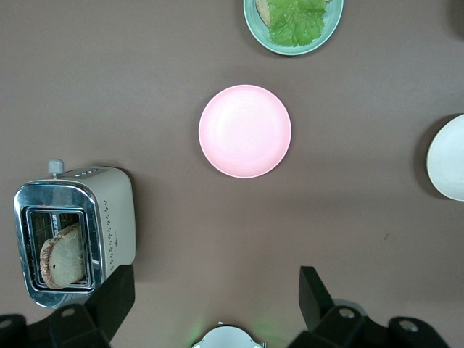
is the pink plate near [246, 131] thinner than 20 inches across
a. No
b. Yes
b
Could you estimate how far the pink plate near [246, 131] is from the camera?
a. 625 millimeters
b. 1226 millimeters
a
